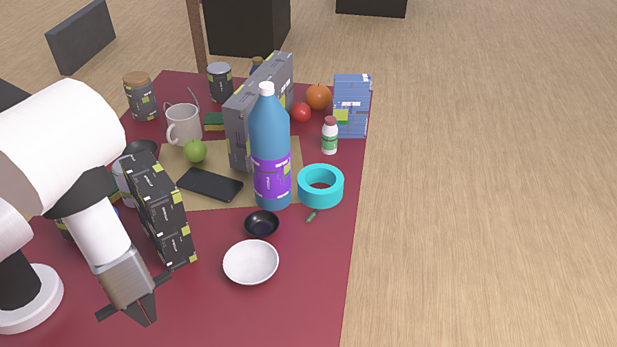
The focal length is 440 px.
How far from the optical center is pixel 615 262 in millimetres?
1831

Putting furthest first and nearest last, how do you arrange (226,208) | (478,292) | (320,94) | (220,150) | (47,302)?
(478,292), (320,94), (220,150), (226,208), (47,302)

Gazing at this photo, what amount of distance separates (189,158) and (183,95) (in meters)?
0.37

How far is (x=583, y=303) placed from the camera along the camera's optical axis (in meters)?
1.68

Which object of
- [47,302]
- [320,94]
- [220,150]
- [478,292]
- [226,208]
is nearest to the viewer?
[47,302]

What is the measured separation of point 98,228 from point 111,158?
0.269 feet

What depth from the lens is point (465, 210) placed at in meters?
2.05

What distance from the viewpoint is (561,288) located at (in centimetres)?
173.5

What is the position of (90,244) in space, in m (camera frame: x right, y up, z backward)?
(-0.249, -0.081, -0.503)

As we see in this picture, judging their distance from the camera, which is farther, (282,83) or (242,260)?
(282,83)

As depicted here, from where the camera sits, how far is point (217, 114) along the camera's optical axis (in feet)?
4.25

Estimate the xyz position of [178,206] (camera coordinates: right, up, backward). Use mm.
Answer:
(-242, -61, -818)

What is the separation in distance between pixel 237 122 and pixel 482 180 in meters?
1.57

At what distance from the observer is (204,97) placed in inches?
55.84

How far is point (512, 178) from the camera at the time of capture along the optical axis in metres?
2.22

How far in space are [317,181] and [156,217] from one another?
43.5 cm

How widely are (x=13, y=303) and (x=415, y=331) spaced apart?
126.2 cm

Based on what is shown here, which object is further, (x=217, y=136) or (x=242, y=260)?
(x=217, y=136)

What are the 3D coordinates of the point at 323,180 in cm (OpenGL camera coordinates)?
(3.9, -1.8, -110.9)

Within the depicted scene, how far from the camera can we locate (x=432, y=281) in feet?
5.76

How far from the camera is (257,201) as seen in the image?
104.0 cm

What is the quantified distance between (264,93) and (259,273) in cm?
36.3

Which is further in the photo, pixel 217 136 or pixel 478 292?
pixel 478 292
